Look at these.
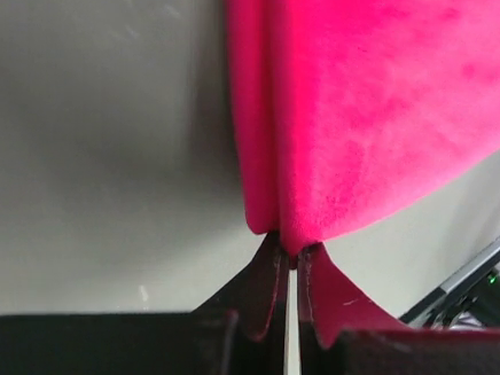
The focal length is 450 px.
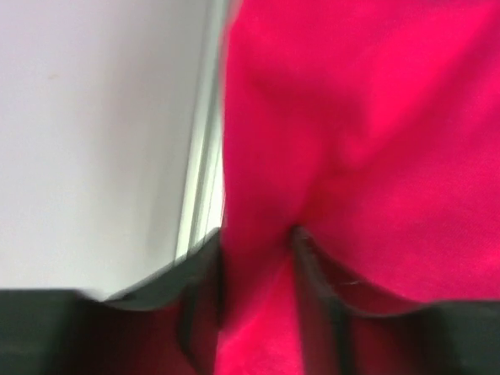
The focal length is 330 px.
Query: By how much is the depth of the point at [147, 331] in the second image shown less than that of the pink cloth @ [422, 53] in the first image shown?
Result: 93 millimeters.
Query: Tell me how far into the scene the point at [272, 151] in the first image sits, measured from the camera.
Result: Approx. 124 millimeters.
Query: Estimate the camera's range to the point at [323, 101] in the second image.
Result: Approx. 140 millimeters.
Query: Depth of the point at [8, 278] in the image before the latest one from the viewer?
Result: Approx. 111 millimeters.
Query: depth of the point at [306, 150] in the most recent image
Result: Approx. 141 millimeters.
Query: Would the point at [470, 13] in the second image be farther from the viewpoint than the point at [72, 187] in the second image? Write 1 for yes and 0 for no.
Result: 0
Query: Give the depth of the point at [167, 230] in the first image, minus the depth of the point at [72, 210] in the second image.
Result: -40 millimeters.
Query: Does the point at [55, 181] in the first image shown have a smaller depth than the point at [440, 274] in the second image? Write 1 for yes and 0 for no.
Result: 1
